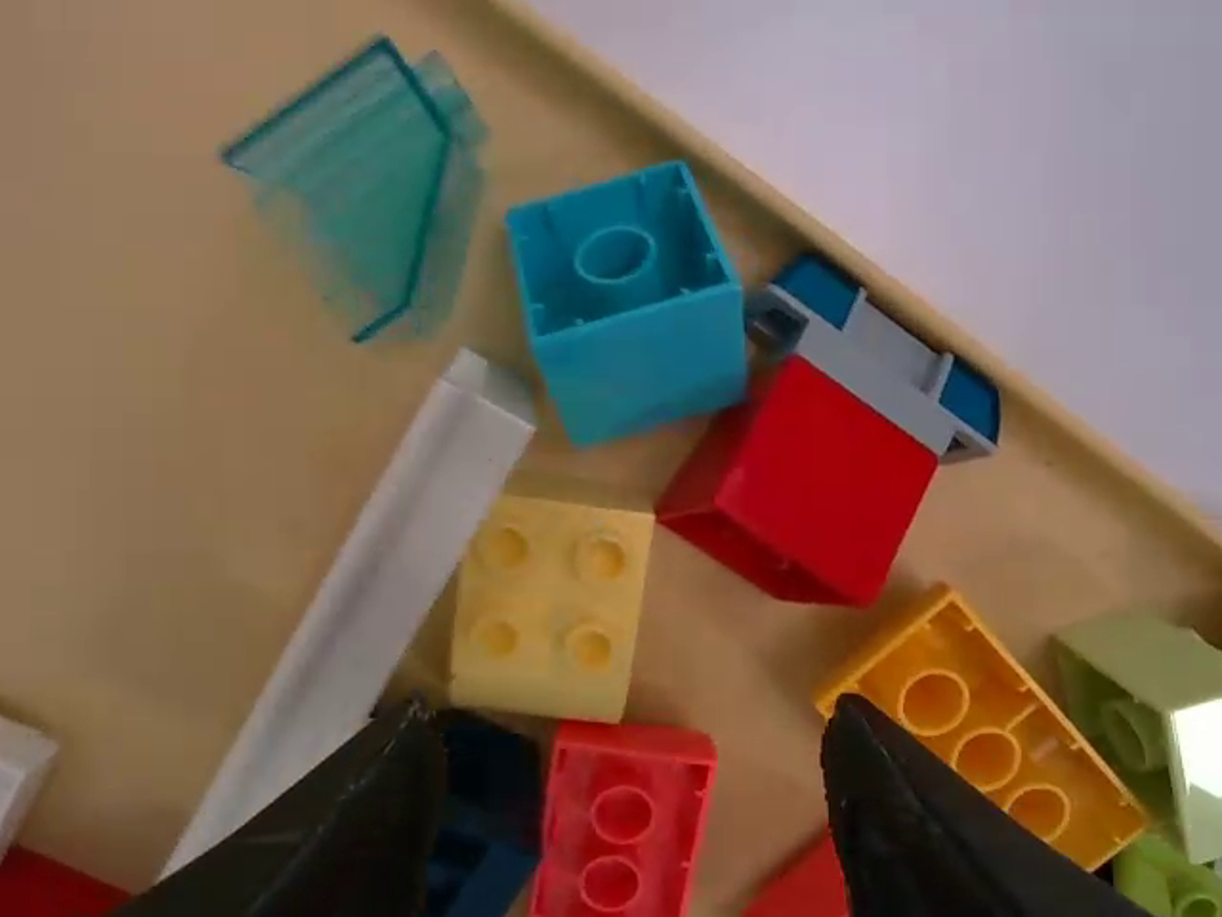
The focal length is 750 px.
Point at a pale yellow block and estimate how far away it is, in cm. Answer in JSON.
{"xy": [550, 608], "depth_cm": 13.1}
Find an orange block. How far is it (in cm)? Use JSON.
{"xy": [980, 725], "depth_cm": 13.7}
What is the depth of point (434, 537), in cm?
10.5
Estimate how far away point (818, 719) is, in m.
0.159
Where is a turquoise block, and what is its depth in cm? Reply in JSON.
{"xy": [640, 365], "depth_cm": 11.7}
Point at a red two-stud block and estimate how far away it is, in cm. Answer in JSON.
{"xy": [621, 822], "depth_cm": 14.8}
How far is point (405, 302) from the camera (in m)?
0.112
